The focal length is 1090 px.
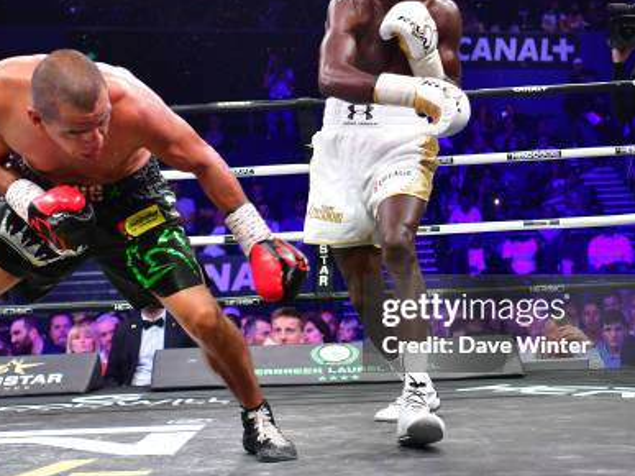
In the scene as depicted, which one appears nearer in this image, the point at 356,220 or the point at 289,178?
the point at 356,220

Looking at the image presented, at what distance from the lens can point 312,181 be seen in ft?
10.8

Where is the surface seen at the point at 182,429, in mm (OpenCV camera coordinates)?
(-366, 519, 2970)

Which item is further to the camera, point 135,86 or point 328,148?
point 328,148

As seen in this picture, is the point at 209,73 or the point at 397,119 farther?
the point at 209,73

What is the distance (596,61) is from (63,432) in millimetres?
8498

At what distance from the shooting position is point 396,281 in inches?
115

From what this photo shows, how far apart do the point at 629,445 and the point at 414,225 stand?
33.0 inches

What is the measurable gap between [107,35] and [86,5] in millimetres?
444

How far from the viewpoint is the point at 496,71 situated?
10.5 metres

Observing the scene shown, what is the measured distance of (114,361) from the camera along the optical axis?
436cm

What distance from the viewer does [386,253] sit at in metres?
2.96

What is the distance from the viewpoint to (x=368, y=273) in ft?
10.9

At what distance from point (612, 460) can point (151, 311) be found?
117 centimetres

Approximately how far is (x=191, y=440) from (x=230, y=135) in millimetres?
7007

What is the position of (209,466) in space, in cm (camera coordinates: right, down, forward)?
(-23, 49, 235)

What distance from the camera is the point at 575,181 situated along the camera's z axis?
28.3ft

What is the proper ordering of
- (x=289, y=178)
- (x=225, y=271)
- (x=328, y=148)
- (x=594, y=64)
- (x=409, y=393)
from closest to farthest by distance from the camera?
(x=409, y=393) → (x=328, y=148) → (x=225, y=271) → (x=289, y=178) → (x=594, y=64)

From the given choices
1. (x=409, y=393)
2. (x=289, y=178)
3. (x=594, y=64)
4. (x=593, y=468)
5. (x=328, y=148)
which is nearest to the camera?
(x=593, y=468)

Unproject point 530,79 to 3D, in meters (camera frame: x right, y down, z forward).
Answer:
(2.03, -1.51, 10.48)

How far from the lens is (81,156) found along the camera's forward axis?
2.17 meters

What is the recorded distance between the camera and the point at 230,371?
251 centimetres

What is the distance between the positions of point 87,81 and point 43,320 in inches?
190
